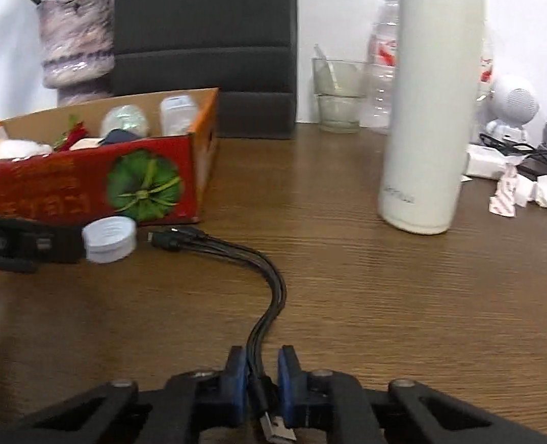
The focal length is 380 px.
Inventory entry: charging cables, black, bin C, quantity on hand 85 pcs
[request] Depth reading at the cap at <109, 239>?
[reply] 23.4 centimeters
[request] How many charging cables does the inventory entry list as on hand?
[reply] 85 pcs
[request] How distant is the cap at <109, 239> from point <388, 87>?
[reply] 43.0 centimeters
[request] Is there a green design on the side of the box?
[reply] Yes, a round green one.
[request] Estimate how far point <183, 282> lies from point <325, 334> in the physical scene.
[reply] 9.0 centimeters
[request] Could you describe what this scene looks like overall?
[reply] A brown wood-grain tabletop holds a black cable, a small round white object, a tall pale bottle and a red box filled with assorted small items. Behind them are a clear glass, a clear plastic bottle and some white clutter, with a black chair back or panel against a white wall. Black gripper parts show at the bottom and left edges.
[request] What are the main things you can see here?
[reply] Cable, box of small items, tall bottle, glass, plastic bottle, small round object, gripper
